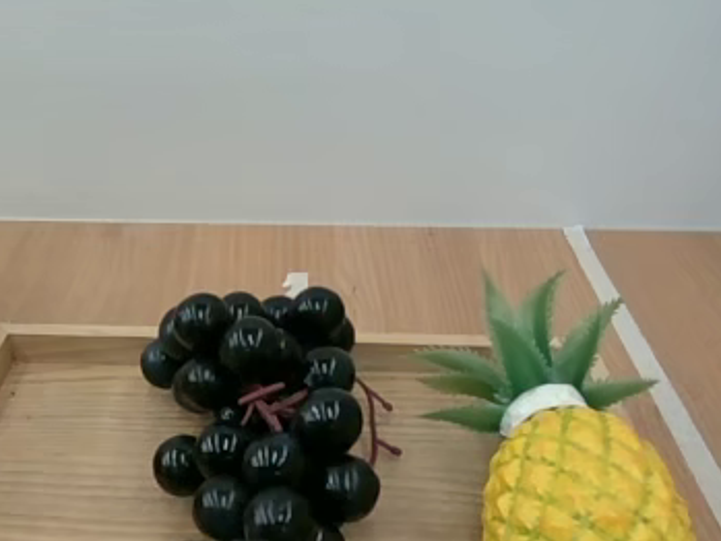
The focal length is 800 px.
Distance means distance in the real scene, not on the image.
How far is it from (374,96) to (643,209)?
176 mm

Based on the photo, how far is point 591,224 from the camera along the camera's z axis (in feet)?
1.632

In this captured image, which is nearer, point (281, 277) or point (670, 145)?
point (281, 277)

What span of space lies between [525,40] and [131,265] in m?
0.243

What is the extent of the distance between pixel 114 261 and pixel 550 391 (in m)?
0.272

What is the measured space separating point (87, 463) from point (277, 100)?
239 mm

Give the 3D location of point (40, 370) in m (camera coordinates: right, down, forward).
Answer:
(-0.139, 0.043, 0.337)

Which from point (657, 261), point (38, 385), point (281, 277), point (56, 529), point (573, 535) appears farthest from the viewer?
point (657, 261)

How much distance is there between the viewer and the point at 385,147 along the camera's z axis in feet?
1.537

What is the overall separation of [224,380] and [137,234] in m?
0.226

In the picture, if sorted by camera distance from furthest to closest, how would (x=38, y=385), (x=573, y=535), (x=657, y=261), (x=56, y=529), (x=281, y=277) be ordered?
1. (x=657, y=261)
2. (x=281, y=277)
3. (x=38, y=385)
4. (x=56, y=529)
5. (x=573, y=535)

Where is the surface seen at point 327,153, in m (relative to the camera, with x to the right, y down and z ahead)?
(-0.020, -0.066, 0.469)

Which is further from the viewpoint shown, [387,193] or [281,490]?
[387,193]

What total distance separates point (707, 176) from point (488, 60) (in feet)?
0.494

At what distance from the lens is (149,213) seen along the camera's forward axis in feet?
1.586

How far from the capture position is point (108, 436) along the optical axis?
30.3 centimetres

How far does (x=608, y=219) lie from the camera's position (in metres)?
0.496

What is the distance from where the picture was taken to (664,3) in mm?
435

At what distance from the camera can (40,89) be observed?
0.444 metres

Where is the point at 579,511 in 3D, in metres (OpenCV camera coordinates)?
(0.058, 0.064, 0.209)

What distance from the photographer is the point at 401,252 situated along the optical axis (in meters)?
0.464

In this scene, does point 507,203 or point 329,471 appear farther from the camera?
point 507,203

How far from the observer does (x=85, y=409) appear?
31.6 centimetres
